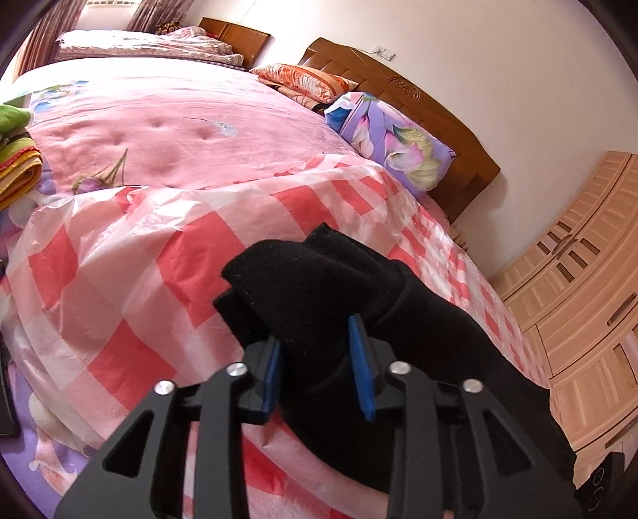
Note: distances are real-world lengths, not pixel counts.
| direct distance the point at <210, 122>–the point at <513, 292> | 186.9 cm |
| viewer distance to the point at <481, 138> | 133.3 cm |
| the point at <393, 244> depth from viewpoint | 31.3 cm |
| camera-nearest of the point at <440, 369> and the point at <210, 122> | the point at <440, 369> |
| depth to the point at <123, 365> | 12.3 cm |
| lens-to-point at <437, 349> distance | 13.7 cm |
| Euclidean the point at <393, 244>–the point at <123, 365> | 32.0 cm |
